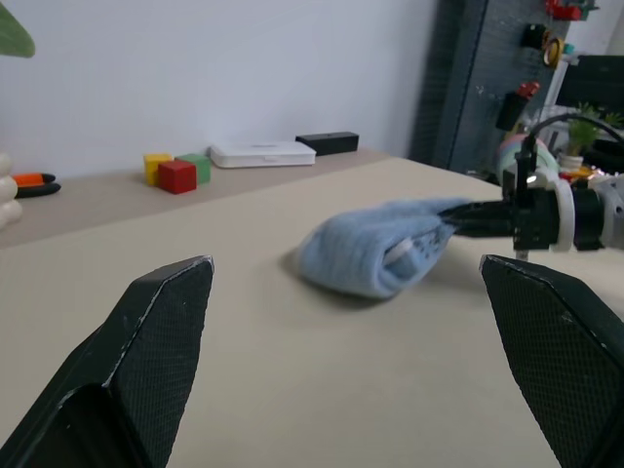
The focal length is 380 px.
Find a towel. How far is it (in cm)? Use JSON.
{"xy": [373, 253], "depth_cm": 30.2}
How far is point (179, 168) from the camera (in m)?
0.548
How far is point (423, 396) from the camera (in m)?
0.243
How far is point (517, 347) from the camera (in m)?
0.085
